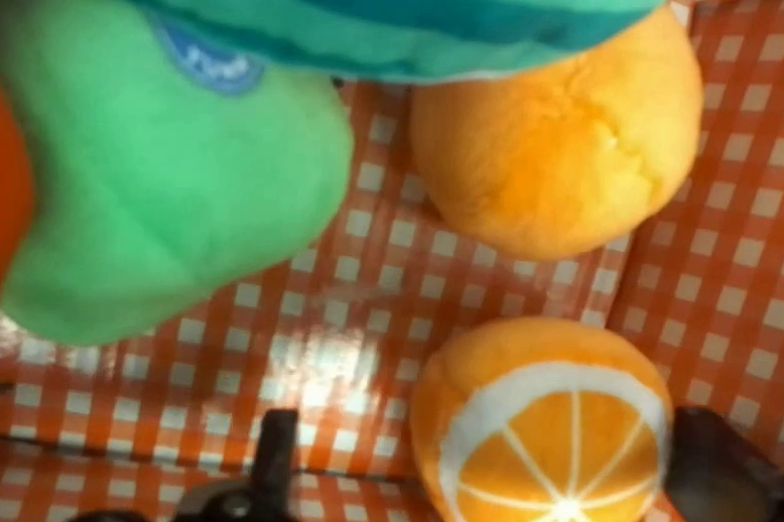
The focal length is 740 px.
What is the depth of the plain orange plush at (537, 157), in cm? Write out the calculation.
True span ≈ 5.3 cm
Opposite edges: (428, 194), (701, 103)
Span in pixels = √((701 − 428)² + (194 − 103)²) = 288 px
Depth = focal length × true span / span in pixels = 740 × 5.3 / 288 = 13.6 cm
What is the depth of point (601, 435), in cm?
14.7
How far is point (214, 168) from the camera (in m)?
0.099
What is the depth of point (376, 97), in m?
0.164
